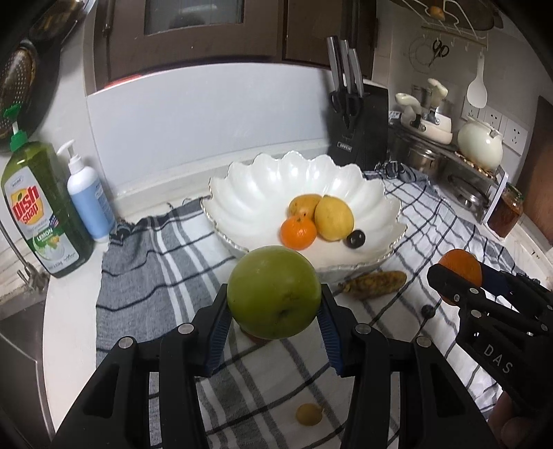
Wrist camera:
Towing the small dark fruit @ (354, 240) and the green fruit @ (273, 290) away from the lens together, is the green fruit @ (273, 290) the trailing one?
Yes

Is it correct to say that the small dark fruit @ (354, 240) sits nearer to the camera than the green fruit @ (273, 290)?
No

